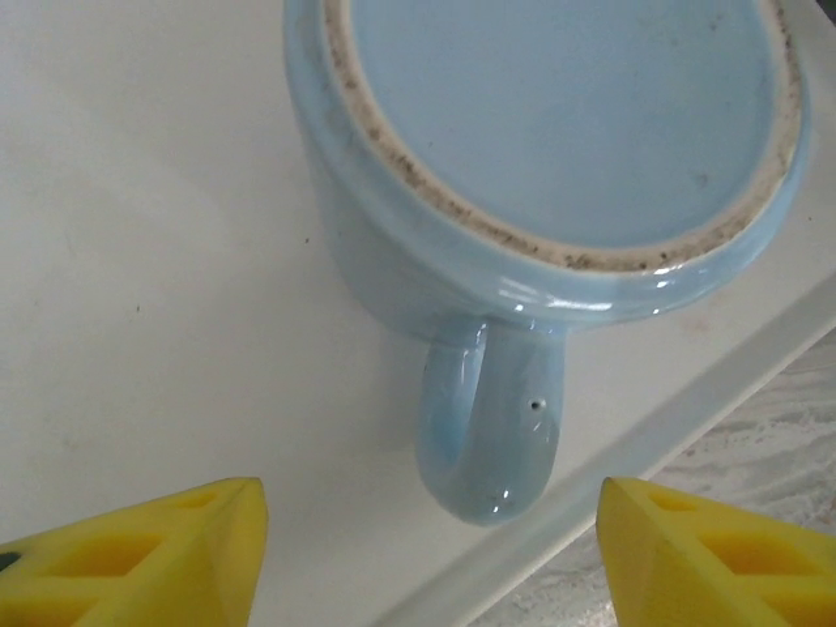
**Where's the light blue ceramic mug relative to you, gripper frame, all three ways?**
I'd say 17 millimeters to the right, 57 millimeters up and 19 millimeters forward.

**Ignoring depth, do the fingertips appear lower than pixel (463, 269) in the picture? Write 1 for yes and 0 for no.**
1.

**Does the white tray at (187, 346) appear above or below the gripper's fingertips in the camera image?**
The white tray at (187, 346) appears above the gripper's fingertips in the camera image.

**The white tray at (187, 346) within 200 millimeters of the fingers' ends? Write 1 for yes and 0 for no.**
1

